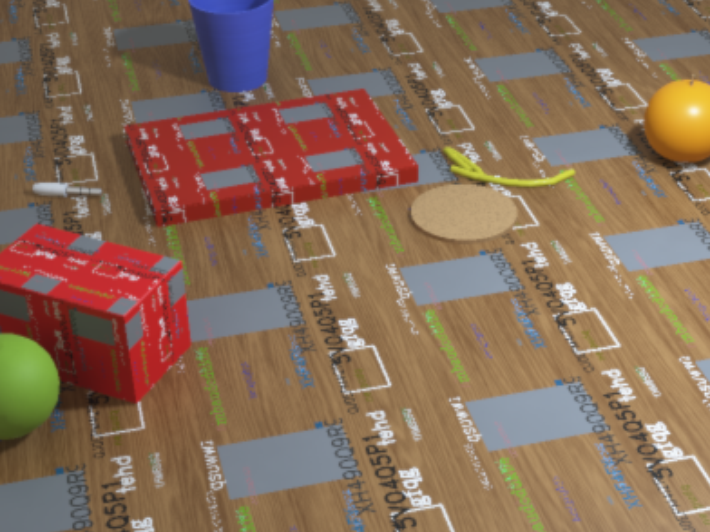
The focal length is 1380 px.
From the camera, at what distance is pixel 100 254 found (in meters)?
0.943

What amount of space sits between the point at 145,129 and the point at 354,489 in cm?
47.9

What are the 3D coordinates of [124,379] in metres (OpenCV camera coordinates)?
(-0.152, 0.075, 0.915)

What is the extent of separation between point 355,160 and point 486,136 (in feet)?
0.437

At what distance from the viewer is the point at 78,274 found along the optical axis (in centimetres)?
92.3

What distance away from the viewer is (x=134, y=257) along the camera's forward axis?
0.938 m

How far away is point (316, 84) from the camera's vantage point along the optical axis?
1.314 meters

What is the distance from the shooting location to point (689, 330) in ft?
3.210

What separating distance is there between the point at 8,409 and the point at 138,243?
255 mm

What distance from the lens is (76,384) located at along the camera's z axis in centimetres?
93.9

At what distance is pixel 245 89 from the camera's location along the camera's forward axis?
1302mm

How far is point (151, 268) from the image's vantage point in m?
0.927

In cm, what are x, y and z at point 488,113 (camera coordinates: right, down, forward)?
(12.1, -13.9, 125.9)

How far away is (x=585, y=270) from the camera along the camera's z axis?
1044mm

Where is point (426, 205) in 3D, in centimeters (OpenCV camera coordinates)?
(5.8, -4.9, 111.9)
